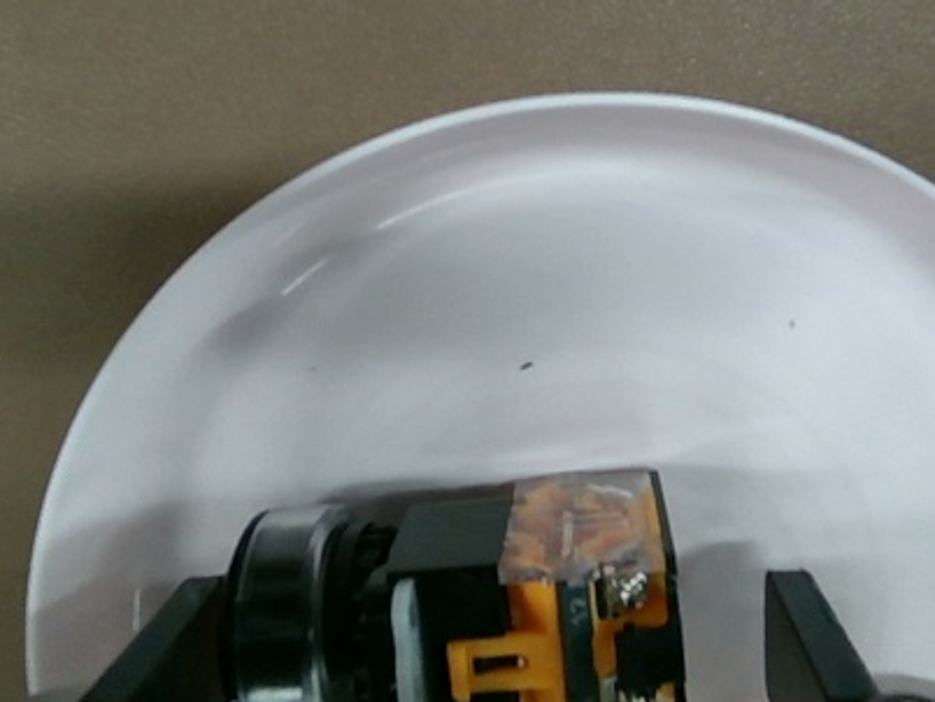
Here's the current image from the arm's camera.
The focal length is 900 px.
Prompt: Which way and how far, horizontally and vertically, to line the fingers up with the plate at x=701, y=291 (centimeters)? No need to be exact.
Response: Right by 3 cm, up by 6 cm.

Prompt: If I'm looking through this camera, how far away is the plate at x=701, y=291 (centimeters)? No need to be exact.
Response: 15 cm.

